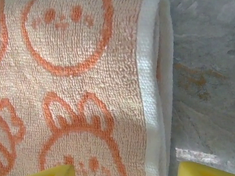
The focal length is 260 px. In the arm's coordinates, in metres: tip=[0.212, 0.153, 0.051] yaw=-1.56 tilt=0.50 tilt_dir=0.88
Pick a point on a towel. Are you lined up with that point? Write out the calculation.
Towel: pixel (45, 85)
Where the gripper would land: (145, 152)
Error right in the image ≈ -0.050 m
Error up in the image ≈ 0.029 m
Image right, in the arm's axes = (cos(yaw), sin(yaw)) = (cos(-1.56), sin(-1.56)) = (0.011, -1.000)
Image up, in the arm's axes = (-sin(yaw), cos(yaw)) = (1.000, 0.011)
Move = error right · image right + error up · image up = -0.050 · (0.011, -1.000) + 0.029 · (1.000, 0.011) = (0.028, 0.050) m
Goal = tip + move = (0.212, 0.153) + (0.028, 0.050) = (0.240, 0.203) m
Length of the move = √(0.028² + 0.050²) = 0.057 m
Lined up (within 0.02 m)? 0.057 ≥ 0.02, so no
